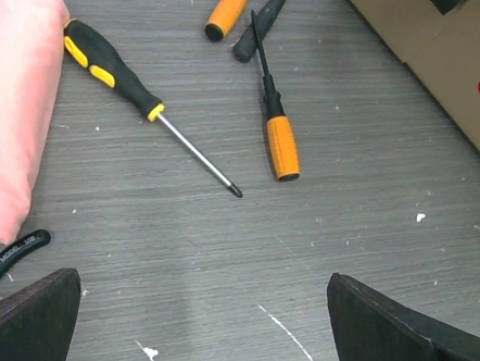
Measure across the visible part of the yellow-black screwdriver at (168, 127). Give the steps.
Physical span ~ 19.6 cm
Edge pixels: (66, 25), (238, 197)
Span in pixels = sqrt((238 - 66)**2 + (197 - 25)**2) = 243 px
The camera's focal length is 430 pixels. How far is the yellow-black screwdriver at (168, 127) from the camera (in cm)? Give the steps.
Depth = focal length * physical span / span in pixels = 430 * 19.6 / 243 = 34.7 cm
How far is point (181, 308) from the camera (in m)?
0.343
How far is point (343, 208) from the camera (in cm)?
38.8
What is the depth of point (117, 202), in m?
0.347
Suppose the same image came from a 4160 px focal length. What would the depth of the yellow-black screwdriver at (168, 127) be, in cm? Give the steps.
Depth = focal length * physical span / span in pixels = 4160 * 19.6 / 243 = 335.5 cm
